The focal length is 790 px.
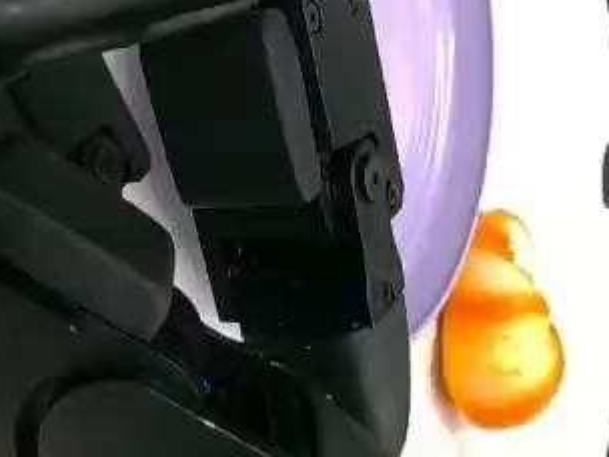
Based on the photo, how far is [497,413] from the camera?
1.165ft

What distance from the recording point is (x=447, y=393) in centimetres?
37.5

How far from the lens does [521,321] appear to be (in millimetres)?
346

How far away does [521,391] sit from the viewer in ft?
1.149

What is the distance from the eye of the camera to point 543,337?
0.350 m
